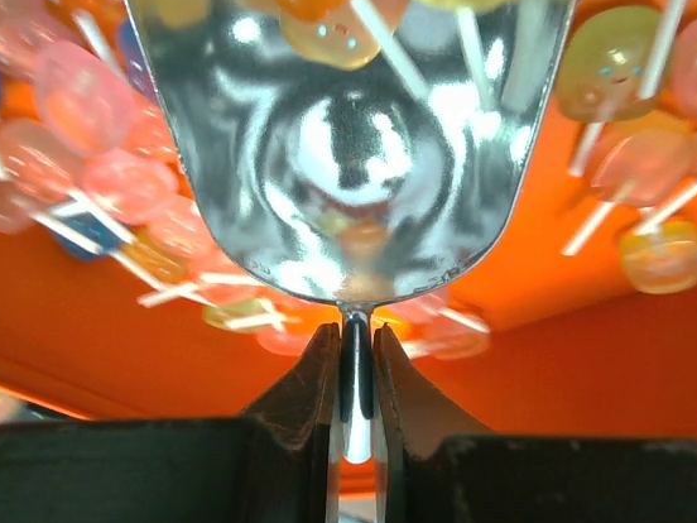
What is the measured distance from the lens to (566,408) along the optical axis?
14.3 cm

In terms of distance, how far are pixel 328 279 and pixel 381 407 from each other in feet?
0.10

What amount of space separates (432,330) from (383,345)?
67 millimetres

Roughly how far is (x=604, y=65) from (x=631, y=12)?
0.034 ft

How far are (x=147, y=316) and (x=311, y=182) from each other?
0.10 metres

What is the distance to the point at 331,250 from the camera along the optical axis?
4.05 inches

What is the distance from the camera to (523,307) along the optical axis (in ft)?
0.54

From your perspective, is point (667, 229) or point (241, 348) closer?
point (667, 229)

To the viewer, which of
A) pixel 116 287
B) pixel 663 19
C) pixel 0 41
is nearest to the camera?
pixel 663 19

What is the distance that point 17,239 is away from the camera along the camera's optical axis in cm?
14.7

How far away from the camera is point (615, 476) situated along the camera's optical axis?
0.098 feet

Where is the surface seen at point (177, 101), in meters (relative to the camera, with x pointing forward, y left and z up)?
(0.087, 0.029, 0.027)

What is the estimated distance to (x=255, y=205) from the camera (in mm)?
98

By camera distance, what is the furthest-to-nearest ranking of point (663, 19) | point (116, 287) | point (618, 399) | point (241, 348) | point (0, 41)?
point (241, 348) → point (116, 287) → point (618, 399) → point (0, 41) → point (663, 19)

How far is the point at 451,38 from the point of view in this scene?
0.261 ft

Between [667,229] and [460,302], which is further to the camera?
[460,302]

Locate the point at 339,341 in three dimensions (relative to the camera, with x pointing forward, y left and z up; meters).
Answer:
(0.116, 0.002, -0.019)

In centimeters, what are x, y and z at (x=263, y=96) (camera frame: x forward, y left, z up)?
(8.7, 1.5, 2.9)

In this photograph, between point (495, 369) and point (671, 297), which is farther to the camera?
point (495, 369)

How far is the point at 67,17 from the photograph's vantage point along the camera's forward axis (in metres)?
0.10

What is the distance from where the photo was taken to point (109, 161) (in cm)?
13.3

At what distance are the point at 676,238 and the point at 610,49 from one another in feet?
0.20

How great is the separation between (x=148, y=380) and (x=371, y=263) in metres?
0.10
